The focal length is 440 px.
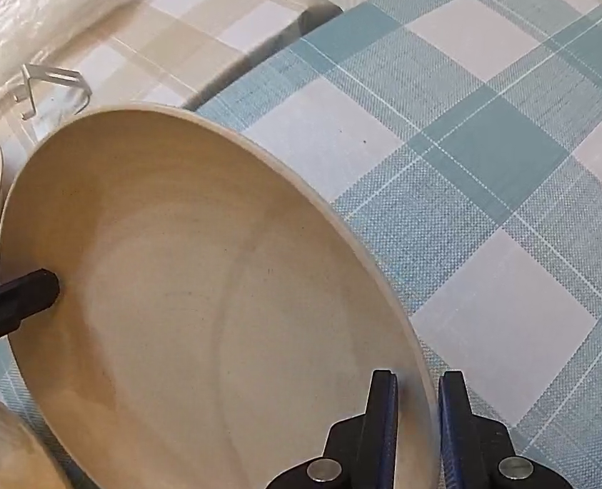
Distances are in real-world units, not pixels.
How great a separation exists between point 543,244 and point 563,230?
0.70 inches

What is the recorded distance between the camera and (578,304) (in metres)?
0.210

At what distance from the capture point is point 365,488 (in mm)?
72

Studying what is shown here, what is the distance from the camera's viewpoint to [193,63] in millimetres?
448

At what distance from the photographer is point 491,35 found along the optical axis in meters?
0.290

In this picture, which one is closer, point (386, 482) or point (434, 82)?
point (386, 482)

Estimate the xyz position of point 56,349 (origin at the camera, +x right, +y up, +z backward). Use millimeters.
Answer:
(-124, -47, -187)

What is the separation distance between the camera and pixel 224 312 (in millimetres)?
157

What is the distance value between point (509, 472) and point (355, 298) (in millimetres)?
75

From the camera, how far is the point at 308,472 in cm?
7.5

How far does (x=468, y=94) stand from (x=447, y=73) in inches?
0.94

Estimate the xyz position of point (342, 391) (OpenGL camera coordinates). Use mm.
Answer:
(12, -48, -138)

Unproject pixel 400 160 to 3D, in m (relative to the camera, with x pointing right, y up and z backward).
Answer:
(0.059, 0.052, -0.258)

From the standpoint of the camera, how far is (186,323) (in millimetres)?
166

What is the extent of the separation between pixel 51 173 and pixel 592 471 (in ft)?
0.976

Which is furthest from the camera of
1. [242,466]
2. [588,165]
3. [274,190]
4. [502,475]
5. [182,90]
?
[182,90]

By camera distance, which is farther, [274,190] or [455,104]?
[455,104]

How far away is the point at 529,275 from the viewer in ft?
0.724

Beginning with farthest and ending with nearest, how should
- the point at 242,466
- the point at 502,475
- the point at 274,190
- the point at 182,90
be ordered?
1. the point at 182,90
2. the point at 242,466
3. the point at 274,190
4. the point at 502,475

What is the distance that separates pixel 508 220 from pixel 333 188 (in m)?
0.106

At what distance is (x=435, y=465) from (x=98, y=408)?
0.167m

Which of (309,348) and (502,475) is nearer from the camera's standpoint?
(502,475)

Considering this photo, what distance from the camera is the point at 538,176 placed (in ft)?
0.792
